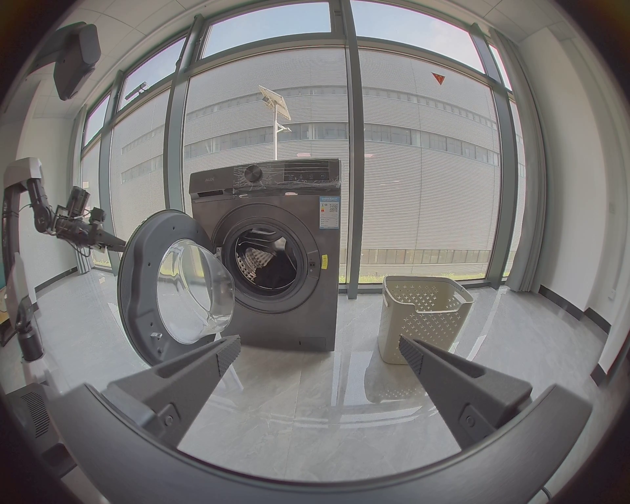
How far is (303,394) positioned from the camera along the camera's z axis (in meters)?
0.539

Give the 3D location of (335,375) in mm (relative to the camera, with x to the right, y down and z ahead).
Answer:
(84, 526, 621)

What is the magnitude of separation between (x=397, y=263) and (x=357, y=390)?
957mm

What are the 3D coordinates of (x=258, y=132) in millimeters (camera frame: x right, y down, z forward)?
(-415, -864, 1048)

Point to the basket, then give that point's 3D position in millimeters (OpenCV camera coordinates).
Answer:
(423,315), at (401, 237, 548)

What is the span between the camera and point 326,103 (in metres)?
0.969

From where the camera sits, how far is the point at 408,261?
1.242m

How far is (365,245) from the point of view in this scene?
120.3 cm

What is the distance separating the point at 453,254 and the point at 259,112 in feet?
6.275

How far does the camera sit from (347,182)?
112.2 cm

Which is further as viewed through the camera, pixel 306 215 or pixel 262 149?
pixel 262 149

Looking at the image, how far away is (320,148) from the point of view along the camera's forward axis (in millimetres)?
1067

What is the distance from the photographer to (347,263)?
121.5 centimetres

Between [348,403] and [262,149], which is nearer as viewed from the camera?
[348,403]

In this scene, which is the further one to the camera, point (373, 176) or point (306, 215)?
point (373, 176)

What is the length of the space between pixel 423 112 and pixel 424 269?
1216 millimetres

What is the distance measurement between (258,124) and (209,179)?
0.823 metres

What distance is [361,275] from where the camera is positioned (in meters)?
1.278
